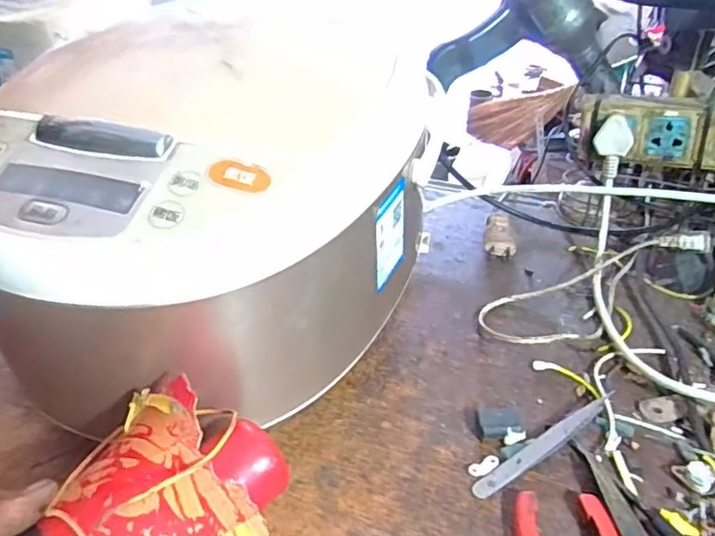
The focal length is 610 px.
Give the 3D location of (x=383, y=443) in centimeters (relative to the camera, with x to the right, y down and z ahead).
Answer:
(1.7, 11.5, 39.5)

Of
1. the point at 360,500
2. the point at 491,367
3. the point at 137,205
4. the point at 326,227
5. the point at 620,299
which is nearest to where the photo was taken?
the point at 137,205

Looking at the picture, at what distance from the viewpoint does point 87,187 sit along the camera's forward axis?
29.9cm

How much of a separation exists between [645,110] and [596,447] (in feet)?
0.968

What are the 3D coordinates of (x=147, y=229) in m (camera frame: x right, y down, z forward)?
(-0.095, -0.018, 0.280)

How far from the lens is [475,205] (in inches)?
26.09

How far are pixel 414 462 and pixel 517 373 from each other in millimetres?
114

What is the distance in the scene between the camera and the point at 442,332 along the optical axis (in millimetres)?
485

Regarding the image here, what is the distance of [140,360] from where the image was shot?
32.2cm

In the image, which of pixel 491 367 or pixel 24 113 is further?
pixel 491 367

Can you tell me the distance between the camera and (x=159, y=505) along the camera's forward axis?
0.254 metres

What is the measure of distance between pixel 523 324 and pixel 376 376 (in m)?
0.136

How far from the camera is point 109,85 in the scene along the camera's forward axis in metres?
0.351

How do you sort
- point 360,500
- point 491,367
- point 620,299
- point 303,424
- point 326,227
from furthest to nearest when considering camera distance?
point 620,299, point 491,367, point 303,424, point 360,500, point 326,227

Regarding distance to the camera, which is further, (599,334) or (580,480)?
(599,334)

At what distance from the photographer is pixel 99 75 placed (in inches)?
13.95

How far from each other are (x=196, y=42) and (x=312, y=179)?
11.1 centimetres

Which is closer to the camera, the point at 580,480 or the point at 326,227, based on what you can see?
the point at 326,227

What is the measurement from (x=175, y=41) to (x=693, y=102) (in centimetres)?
41.1

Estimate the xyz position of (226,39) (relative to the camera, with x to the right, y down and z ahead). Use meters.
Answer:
(-0.079, -0.138, 0.372)

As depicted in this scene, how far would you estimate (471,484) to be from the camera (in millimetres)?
367

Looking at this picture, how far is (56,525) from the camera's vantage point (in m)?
0.253

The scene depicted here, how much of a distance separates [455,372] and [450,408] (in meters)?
0.036
